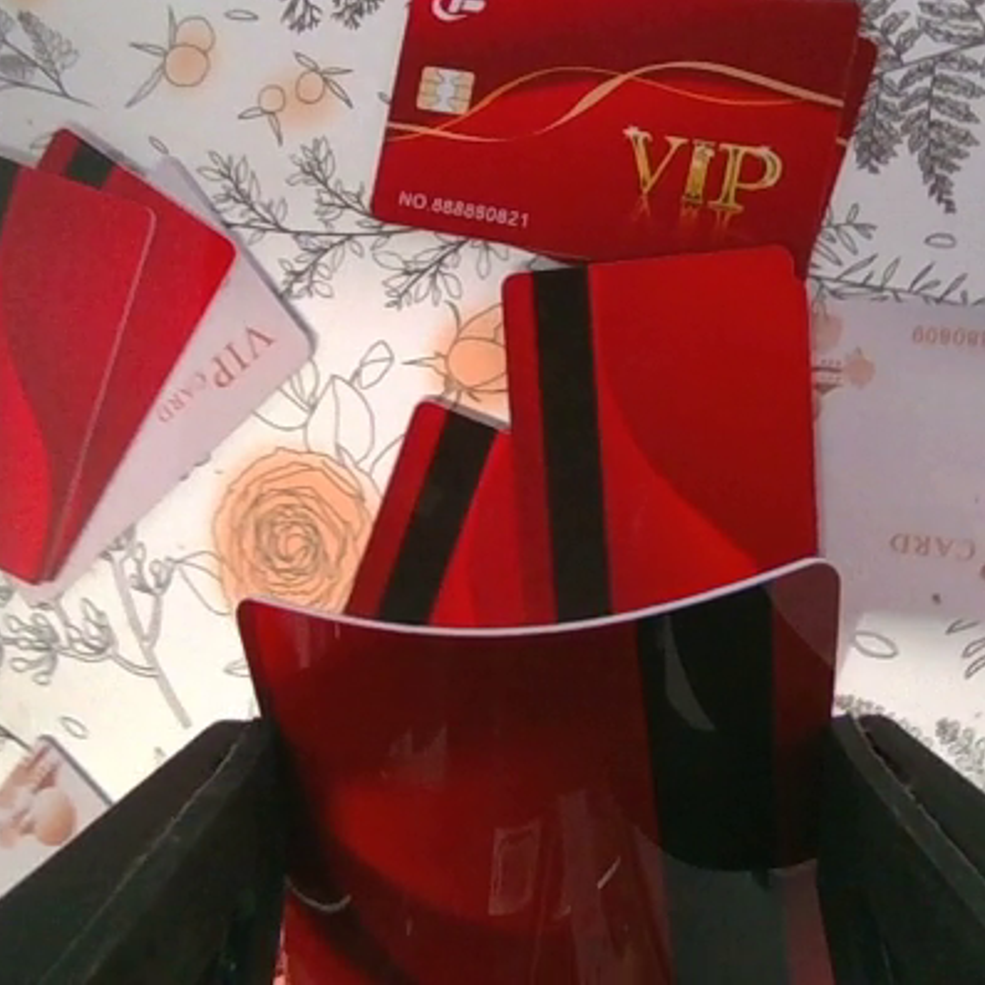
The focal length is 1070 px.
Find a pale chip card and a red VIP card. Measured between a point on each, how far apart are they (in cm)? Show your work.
Pale chip card: pixel (973, 395), depth ≈ 18.3 cm
Red VIP card: pixel (658, 346), depth ≈ 19.5 cm
Gap across the image ≈ 5.4 cm
Depth gap = 19.5 - 18.3 = 1.2 cm
Total distance = sqrt(gap across the image^2 + depth gap^2) = sqrt(5.4^2 + 1.2^2) = 5.5 cm
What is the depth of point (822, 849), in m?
0.073
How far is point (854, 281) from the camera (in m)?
0.189
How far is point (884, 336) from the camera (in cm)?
18.7
